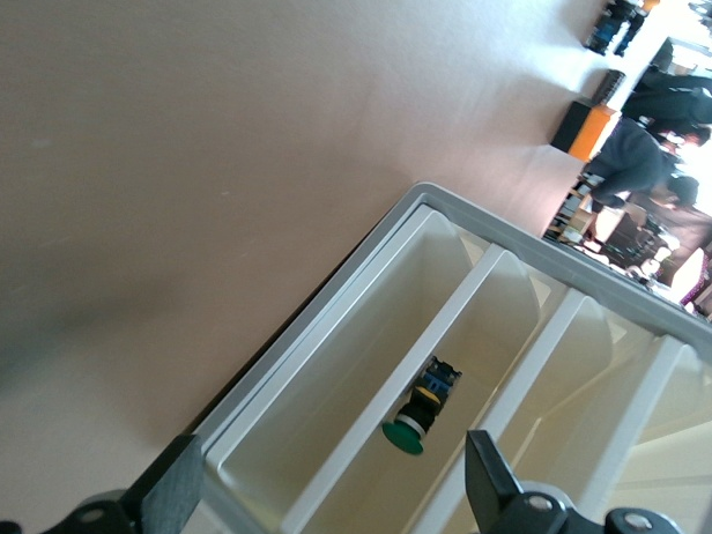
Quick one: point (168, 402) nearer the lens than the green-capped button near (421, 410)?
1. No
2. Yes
2

